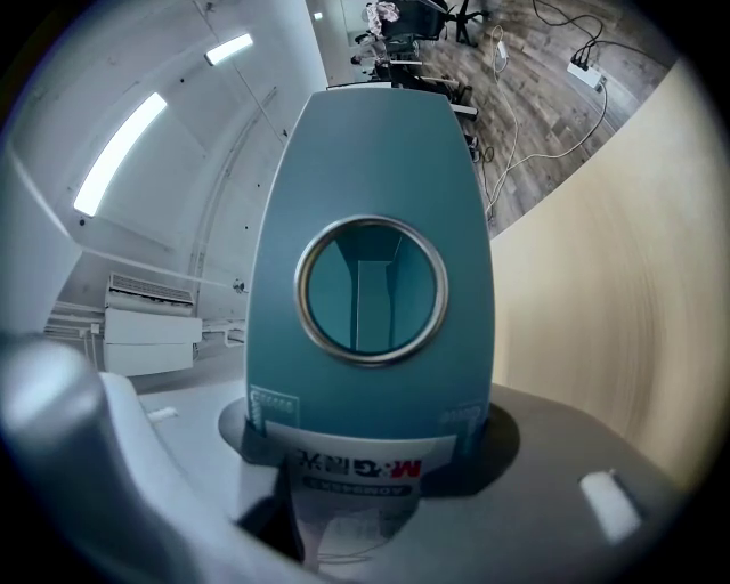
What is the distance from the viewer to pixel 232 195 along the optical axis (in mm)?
2433

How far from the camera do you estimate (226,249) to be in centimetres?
247.7

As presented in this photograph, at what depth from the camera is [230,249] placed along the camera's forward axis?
102.09 inches

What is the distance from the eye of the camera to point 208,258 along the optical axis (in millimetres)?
2105

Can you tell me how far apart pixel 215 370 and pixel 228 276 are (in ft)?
5.251

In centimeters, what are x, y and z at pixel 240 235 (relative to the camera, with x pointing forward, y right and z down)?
(279.2, -239.7, -97.6)

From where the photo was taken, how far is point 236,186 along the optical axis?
8.159ft

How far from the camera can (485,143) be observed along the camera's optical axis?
1.184 meters

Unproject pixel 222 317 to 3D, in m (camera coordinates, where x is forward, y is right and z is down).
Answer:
(2.400, -2.411, 0.523)

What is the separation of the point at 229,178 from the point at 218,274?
5.234 feet

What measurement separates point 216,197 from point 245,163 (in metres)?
1.265

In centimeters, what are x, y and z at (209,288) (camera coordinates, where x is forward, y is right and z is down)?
(213.7, -243.2, 2.0)

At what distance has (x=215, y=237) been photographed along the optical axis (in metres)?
2.205

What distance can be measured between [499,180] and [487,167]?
0.252 meters

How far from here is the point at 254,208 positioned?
3.123 m

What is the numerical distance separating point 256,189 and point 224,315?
2.641 m

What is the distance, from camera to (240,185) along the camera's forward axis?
257.1cm
